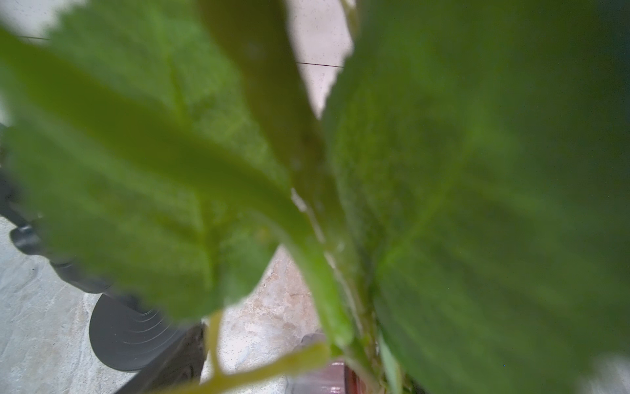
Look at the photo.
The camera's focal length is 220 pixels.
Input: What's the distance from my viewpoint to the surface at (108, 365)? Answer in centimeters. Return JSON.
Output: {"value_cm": 22.3}
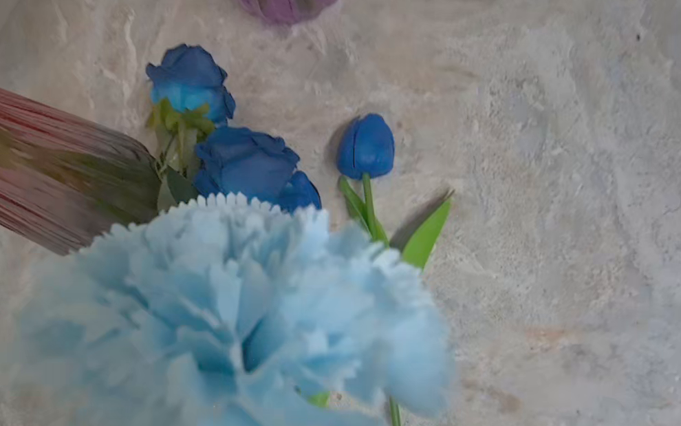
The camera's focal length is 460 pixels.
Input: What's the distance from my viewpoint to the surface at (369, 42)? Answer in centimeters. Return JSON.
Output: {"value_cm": 36.1}
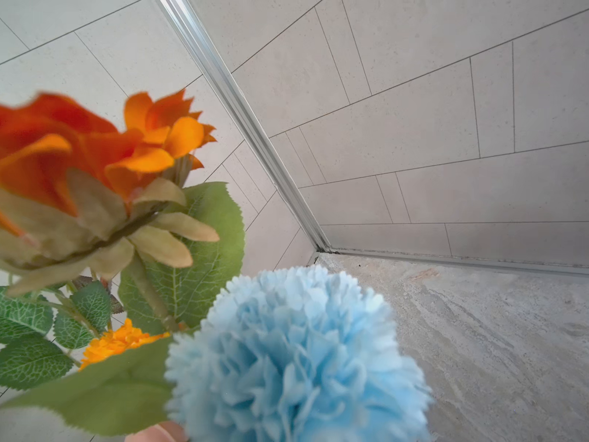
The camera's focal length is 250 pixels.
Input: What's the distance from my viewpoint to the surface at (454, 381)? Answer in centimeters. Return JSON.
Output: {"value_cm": 33.4}
